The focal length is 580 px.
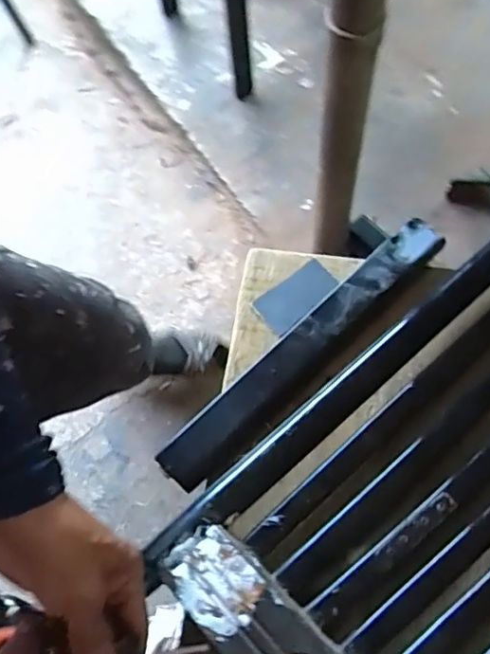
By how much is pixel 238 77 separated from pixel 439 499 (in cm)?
129.3

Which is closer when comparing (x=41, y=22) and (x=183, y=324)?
(x=183, y=324)

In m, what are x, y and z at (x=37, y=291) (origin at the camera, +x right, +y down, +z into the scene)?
(-0.196, -0.033, 0.558)

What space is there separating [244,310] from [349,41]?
0.391 metres

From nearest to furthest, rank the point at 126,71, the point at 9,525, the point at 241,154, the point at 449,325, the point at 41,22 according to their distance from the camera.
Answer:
the point at 9,525 → the point at 449,325 → the point at 241,154 → the point at 126,71 → the point at 41,22

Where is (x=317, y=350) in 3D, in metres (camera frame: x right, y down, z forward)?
(0.082, 0.026, 0.642)

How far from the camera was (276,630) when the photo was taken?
0.484 metres

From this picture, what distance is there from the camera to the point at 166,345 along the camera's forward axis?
3.773ft

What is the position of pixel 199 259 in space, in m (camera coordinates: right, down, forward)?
(-0.104, -0.154, 1.342)

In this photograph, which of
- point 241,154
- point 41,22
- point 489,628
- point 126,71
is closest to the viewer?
point 489,628

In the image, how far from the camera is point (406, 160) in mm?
1360

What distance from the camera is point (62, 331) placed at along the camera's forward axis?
1.898 feet

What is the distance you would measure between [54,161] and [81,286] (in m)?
1.073

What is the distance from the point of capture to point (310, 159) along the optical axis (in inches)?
54.74

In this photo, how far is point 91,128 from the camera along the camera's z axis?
161.0 centimetres

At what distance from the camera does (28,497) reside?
0.358 metres

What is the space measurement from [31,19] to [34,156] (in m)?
0.660

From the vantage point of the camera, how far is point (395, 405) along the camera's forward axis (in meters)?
0.596

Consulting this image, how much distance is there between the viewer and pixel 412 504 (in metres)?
0.577

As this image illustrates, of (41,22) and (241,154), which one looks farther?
(41,22)

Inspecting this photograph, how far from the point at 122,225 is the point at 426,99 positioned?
0.805 m

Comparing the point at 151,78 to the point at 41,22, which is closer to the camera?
the point at 151,78

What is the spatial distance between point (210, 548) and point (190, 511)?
0.047 m
